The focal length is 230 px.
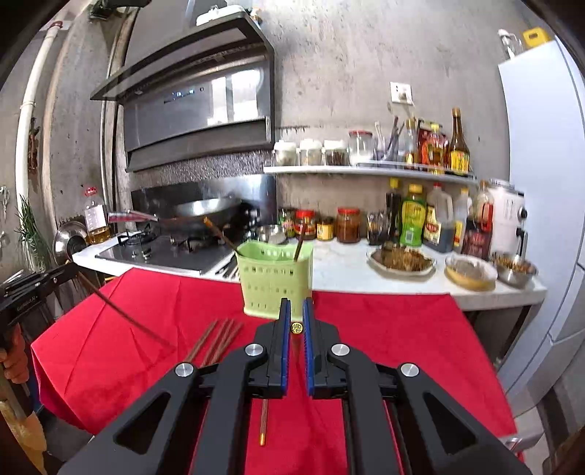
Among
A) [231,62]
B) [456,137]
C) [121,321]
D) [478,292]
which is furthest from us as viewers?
[231,62]

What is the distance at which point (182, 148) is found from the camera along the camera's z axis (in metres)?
0.89

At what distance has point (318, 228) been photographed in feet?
2.89

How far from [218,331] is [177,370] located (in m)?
0.37

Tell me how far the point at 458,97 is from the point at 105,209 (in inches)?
77.19

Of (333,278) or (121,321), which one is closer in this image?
(121,321)

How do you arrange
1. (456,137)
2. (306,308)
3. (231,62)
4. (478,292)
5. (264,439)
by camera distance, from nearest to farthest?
(306,308), (264,439), (478,292), (456,137), (231,62)

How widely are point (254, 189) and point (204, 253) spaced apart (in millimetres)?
355

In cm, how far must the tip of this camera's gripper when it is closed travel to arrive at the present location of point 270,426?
21.3

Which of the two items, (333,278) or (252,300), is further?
(333,278)

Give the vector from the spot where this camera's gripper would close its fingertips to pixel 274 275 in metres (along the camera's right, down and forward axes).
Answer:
(-0.039, 0.010, 0.276)

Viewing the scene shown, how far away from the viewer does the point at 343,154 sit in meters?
0.73

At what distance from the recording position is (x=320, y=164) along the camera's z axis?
0.76 meters

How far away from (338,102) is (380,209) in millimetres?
464

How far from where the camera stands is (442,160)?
641mm

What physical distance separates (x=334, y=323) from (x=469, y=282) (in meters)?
0.40

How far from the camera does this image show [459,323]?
14.34 inches

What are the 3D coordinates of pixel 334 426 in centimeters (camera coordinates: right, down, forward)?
(5.0, 22.5, 21.9)

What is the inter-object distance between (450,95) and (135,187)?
5.544 feet

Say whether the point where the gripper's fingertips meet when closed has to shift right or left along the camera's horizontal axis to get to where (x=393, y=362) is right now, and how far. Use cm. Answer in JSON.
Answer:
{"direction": "right", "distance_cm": 16.1}

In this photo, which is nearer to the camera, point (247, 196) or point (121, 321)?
point (121, 321)

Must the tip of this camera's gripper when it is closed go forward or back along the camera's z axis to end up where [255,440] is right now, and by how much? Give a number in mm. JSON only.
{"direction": "forward", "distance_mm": 71}

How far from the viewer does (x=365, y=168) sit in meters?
0.69

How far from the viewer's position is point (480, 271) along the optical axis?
1.619ft

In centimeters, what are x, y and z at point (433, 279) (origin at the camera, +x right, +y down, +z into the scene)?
(39.5, 8.5, 55.5)

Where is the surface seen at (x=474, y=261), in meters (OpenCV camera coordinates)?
(0.570, 0.039, 0.549)

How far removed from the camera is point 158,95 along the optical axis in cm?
76.9
